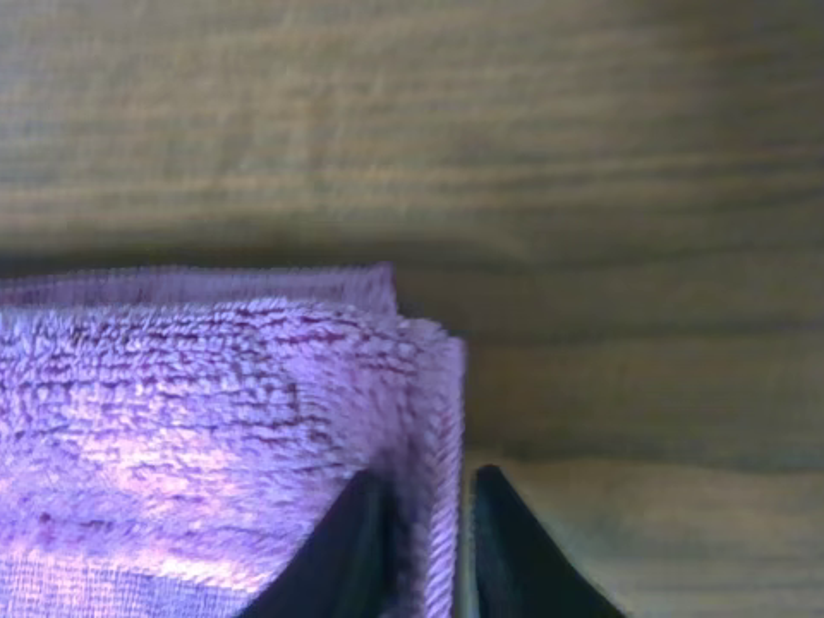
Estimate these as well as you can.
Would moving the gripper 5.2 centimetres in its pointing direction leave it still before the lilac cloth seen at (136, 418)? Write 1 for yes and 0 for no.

0

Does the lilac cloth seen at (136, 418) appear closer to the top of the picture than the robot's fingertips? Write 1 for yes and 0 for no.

1.

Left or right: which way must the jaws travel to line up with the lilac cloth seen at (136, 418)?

Left.

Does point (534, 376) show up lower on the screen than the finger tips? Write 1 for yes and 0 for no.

0.

